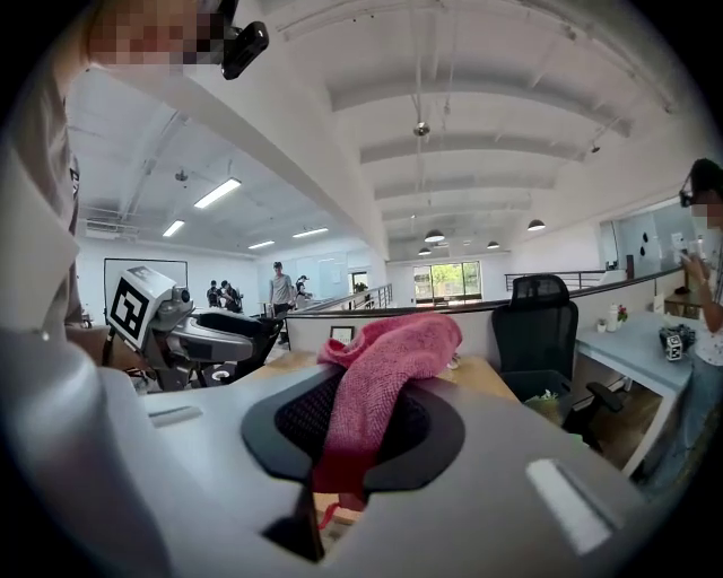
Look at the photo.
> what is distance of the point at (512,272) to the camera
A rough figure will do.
5.4 meters
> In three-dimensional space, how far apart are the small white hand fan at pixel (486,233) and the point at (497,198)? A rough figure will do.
small white hand fan not visible
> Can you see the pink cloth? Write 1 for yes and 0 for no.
1
